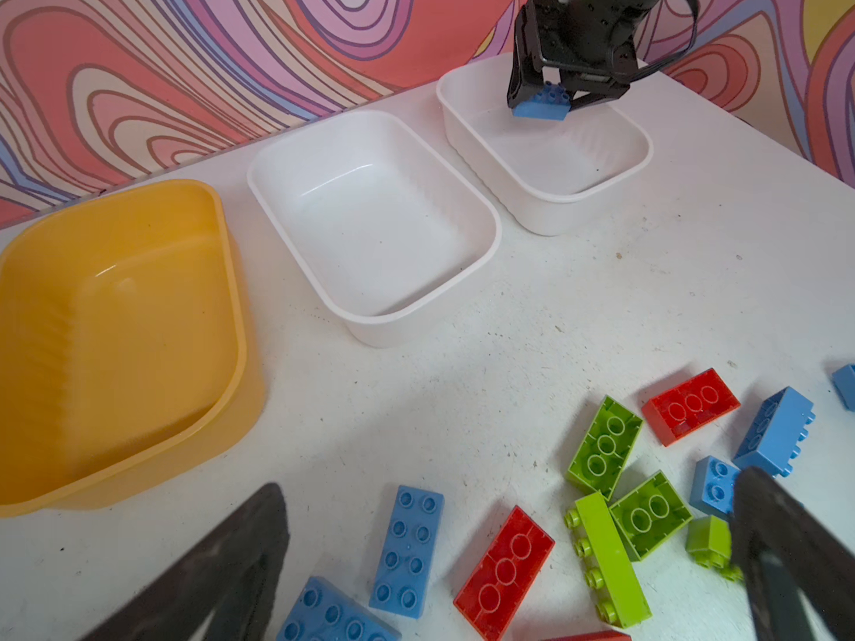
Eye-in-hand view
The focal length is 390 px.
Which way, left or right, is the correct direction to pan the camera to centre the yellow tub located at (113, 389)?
left
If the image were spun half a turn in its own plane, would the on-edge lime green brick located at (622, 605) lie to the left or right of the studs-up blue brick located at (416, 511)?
left
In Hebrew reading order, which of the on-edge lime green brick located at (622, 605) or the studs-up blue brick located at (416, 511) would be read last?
the studs-up blue brick
